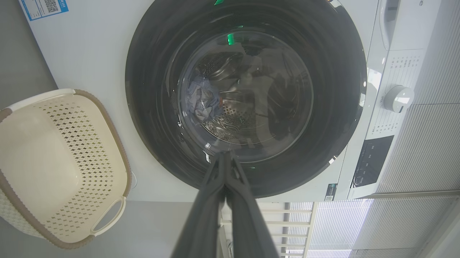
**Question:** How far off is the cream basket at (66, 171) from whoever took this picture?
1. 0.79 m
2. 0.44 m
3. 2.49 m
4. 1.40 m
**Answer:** 2

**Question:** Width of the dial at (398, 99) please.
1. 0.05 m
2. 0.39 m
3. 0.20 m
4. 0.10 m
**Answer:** 1

